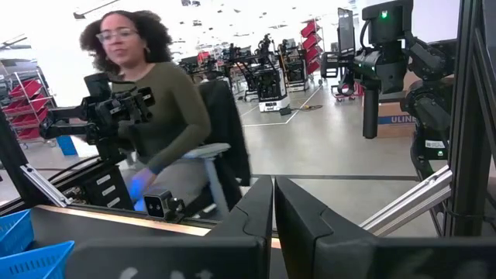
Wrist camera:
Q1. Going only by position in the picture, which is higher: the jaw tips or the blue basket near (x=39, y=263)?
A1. the jaw tips

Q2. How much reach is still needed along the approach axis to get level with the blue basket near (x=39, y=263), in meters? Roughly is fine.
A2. approx. 0.16 m

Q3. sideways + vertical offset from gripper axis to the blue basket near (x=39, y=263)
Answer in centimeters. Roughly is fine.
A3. 29 cm left, then 21 cm down

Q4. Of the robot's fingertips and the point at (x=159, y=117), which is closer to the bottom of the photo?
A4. the robot's fingertips

